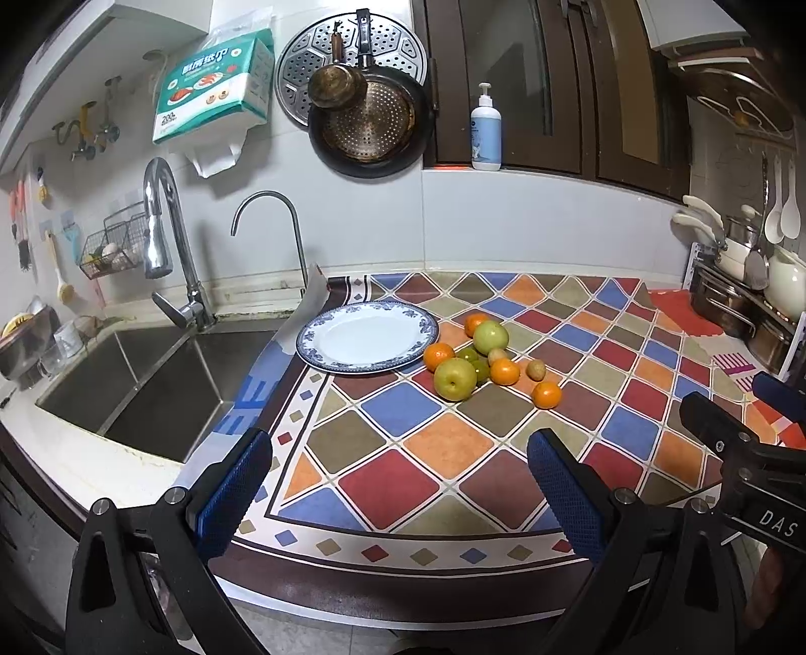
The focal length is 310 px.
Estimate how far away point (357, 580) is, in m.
0.178
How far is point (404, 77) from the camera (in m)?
0.396
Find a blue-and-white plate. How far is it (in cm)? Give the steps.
Location: (382, 335)
Endpoints: (297, 348), (438, 327)
Size in the image = √((438 − 297)² + (348 − 327)²) = 143 px
Real size ≈ 21.6 cm
Depth = focal length × real size ÷ size in the image = 310 × 21.6 ÷ 143 = 46.8 cm
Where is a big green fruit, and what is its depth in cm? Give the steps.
Location: (491, 335)
Endpoints: (473, 342), (506, 331)
Size in the image = √((506 − 473)² + (342 − 331)²) = 35 px
Real size ≈ 4.8 cm
Depth = focal length × real size ÷ size in the image = 310 × 4.8 ÷ 35 = 42.5 cm
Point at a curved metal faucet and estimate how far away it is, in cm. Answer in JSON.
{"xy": [303, 264], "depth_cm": 53.1}
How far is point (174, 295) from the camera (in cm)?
66.7
